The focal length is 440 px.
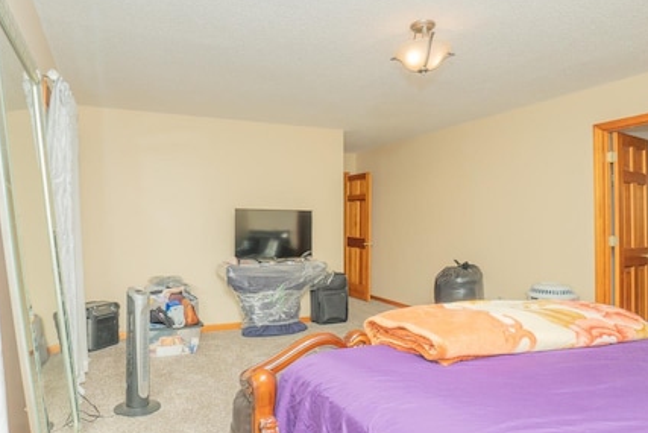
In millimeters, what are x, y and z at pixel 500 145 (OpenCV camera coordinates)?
(1883, -769, 4911)

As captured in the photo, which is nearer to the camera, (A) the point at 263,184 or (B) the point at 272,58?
(B) the point at 272,58

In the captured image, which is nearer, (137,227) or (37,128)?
(37,128)

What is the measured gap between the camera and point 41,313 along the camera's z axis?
1773 millimetres

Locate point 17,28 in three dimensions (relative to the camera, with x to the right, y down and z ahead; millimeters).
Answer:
(-1317, -807, 1801)

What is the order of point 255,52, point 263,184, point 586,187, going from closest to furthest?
point 255,52
point 586,187
point 263,184

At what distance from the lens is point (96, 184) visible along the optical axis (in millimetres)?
4395

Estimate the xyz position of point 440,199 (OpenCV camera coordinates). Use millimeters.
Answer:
(1458, -210, 5691)

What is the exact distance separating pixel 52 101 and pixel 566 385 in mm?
2994

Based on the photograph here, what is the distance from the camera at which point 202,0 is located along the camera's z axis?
237cm

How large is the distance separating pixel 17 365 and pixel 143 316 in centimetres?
87

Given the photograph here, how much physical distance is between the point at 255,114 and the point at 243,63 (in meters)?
1.56

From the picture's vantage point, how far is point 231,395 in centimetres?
298

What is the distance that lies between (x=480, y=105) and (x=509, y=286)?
1915mm

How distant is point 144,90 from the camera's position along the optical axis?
388 cm

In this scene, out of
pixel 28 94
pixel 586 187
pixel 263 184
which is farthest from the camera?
pixel 263 184

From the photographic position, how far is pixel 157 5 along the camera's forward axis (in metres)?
2.40

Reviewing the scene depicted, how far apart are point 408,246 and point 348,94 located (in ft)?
9.06

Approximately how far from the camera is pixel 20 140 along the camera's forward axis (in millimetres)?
1709

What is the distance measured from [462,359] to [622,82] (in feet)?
11.6

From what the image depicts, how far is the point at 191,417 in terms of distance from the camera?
2.64 metres

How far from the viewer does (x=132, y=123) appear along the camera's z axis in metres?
4.55

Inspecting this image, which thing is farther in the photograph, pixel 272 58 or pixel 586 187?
pixel 586 187
